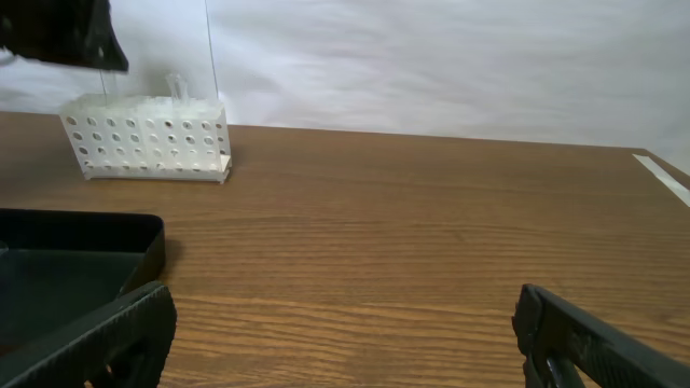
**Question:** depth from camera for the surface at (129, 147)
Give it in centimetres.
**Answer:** About 43.9 centimetres.

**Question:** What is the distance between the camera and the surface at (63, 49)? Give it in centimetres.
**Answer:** About 32.6 centimetres.

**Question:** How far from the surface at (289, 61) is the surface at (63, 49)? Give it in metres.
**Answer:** About 0.309 metres.

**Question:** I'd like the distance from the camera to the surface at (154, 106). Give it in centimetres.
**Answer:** About 43.2 centimetres.

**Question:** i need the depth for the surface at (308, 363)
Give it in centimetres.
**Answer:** About 26.1 centimetres.

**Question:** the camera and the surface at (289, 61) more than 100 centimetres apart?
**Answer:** Nope.

